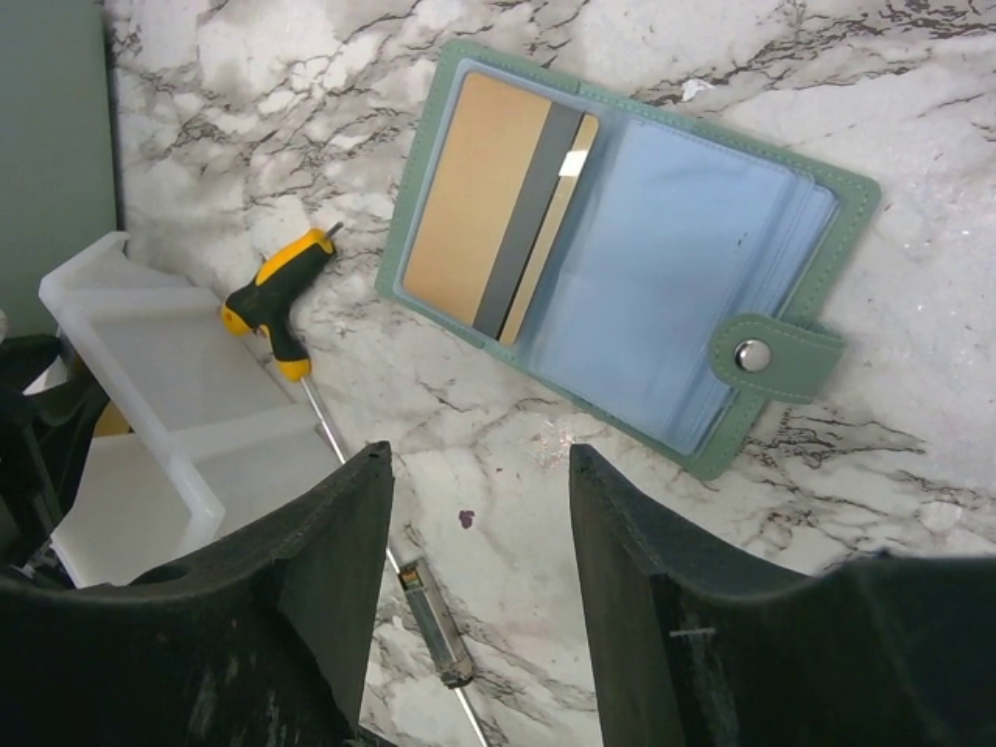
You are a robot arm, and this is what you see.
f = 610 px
the sage-green card holder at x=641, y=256 left or right of hand: right
lateral correction for the gold credit card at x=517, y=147: right
the sage-green card holder along-axis distance ahead of gripper: 0.08 metres
